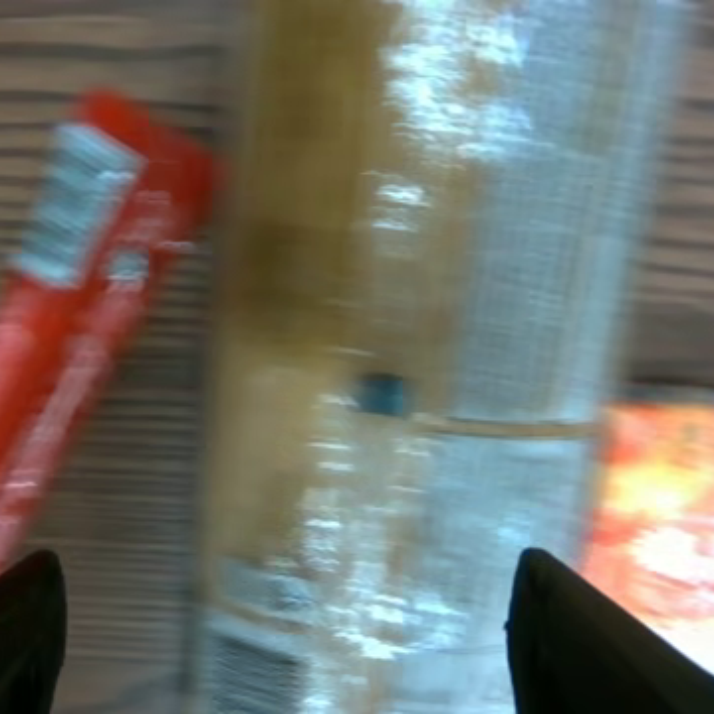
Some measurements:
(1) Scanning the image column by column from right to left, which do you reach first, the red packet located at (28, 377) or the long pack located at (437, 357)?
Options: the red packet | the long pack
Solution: the long pack
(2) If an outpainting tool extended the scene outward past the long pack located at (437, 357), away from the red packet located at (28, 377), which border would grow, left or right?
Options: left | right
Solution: right
